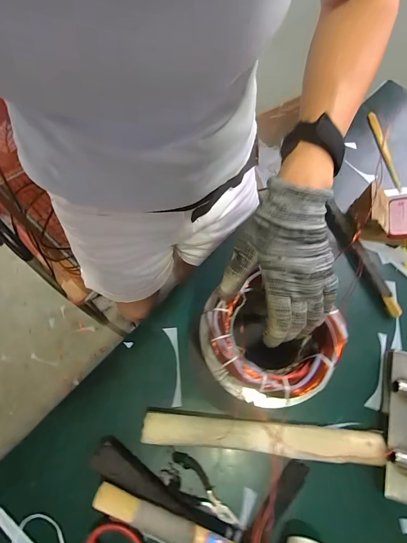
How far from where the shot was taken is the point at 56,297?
117.0cm

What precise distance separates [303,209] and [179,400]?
0.333 m

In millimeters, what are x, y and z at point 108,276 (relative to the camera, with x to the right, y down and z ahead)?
(-176, 9, 519)

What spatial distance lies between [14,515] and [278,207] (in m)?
0.504

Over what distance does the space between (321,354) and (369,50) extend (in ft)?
0.935

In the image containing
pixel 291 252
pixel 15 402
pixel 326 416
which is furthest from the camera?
pixel 15 402

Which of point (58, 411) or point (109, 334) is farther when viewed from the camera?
point (109, 334)

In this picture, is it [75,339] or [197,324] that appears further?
[75,339]

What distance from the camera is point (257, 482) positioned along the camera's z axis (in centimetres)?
39.3

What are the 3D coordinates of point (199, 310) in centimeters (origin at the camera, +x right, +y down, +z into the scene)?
(-0.7, 6.6, 48.2)

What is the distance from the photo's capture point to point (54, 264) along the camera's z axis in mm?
685

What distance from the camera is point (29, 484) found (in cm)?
38.6

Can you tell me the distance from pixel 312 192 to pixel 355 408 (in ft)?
1.233

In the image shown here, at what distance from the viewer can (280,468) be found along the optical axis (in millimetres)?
400

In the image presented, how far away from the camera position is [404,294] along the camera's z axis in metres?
0.493

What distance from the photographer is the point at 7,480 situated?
38.8 centimetres

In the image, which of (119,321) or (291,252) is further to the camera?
(119,321)

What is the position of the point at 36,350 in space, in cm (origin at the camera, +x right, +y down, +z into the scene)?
(-66.3, 31.5, 112.3)

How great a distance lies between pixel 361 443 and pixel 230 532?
0.213 meters

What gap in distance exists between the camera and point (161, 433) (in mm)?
388

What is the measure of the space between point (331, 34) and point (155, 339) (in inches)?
17.40

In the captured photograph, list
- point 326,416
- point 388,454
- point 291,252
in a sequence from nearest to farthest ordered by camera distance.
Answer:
point 291,252 → point 388,454 → point 326,416

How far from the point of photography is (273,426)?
0.400 metres
